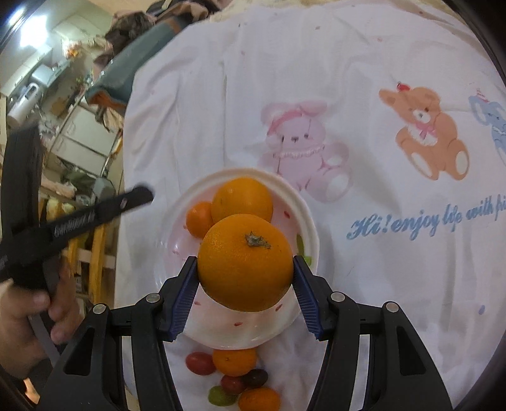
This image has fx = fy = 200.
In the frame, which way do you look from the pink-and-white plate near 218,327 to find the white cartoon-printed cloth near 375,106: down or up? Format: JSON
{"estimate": "up"}

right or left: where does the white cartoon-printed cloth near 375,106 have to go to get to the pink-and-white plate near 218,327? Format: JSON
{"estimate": "left"}

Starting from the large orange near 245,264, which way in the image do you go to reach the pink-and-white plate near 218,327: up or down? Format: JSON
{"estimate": "down"}

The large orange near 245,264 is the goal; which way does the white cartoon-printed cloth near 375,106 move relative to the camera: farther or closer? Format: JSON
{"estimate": "closer"}

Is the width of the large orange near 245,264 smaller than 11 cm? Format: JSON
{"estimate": true}

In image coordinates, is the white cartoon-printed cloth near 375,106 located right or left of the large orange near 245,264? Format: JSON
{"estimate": "right"}

